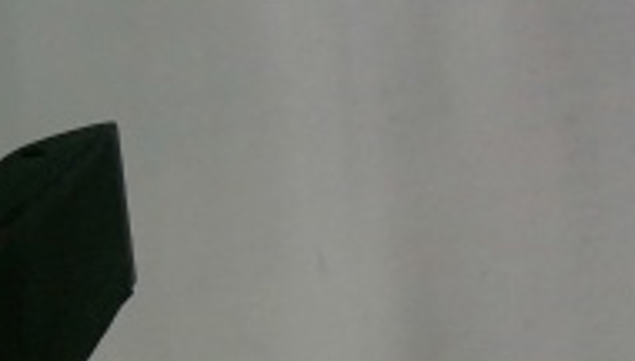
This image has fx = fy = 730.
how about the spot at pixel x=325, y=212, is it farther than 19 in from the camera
No.
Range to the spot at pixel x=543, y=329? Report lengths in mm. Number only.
237
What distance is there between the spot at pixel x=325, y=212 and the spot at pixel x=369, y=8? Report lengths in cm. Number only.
6.8
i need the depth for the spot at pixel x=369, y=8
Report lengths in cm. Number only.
23.3
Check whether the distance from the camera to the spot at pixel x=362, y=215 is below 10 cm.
No.
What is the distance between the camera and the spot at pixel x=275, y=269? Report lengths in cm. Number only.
24.2
